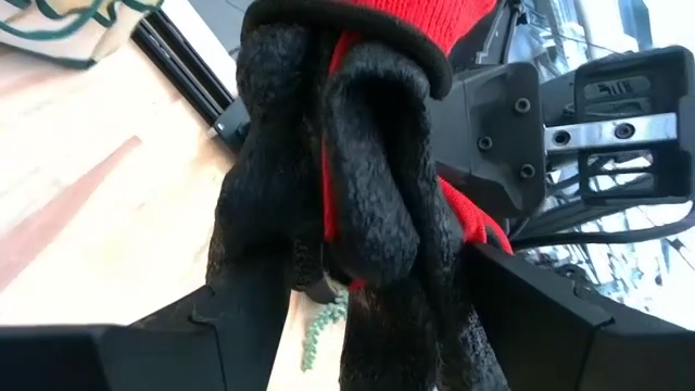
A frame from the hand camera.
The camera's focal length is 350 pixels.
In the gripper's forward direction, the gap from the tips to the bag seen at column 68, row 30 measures 20.5 centimeters.
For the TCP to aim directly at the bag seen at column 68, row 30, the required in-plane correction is 23.2 centimeters left and 8.6 centimeters up.
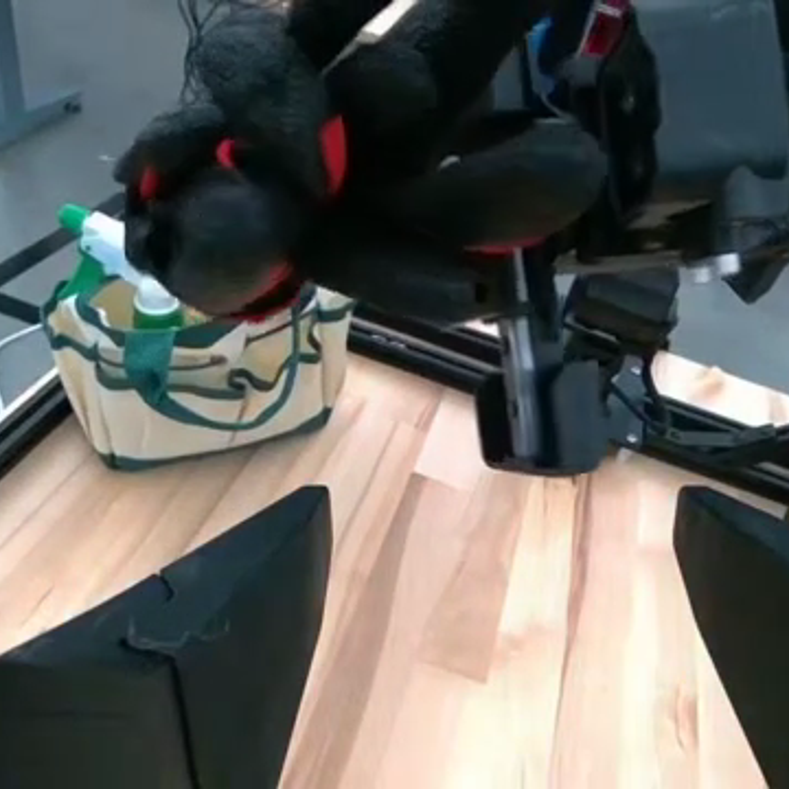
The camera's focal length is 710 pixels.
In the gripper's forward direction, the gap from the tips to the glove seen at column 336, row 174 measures 7.0 centimeters.
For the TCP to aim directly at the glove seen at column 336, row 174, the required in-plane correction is 3.5 centimeters left and 4.9 centimeters up.
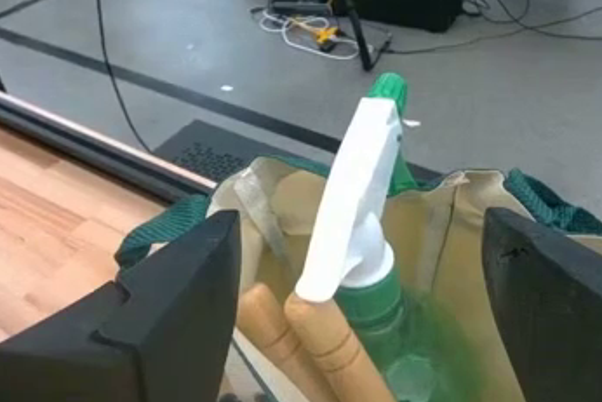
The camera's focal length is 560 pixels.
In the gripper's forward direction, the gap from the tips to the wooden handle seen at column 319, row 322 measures 4.9 centimeters.
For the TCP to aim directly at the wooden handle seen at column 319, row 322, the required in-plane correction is 0.9 centimeters left and 6.1 centimeters down.
